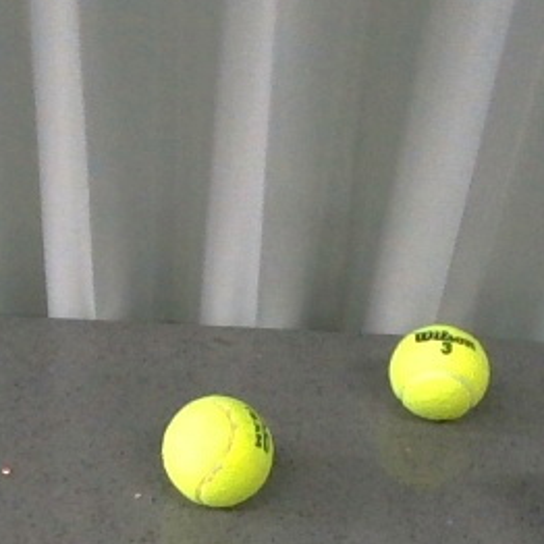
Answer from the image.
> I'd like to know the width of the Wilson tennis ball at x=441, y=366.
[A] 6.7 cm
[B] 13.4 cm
A
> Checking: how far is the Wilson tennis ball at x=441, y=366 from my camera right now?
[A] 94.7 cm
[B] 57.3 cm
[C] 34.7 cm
B
